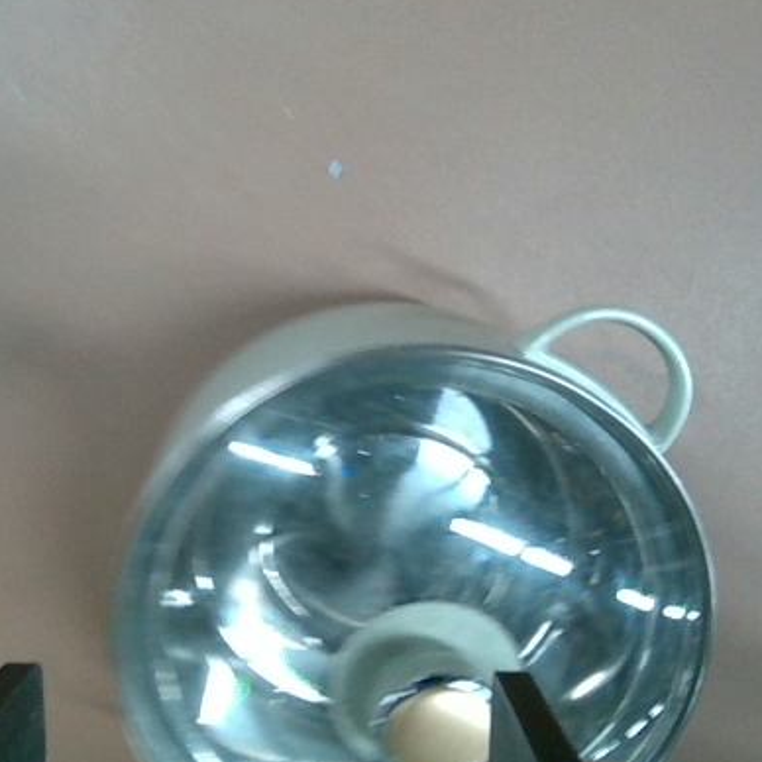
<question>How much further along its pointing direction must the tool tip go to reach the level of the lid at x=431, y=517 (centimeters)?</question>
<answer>24.1 centimeters</answer>
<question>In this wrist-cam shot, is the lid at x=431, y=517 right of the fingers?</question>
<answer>yes</answer>
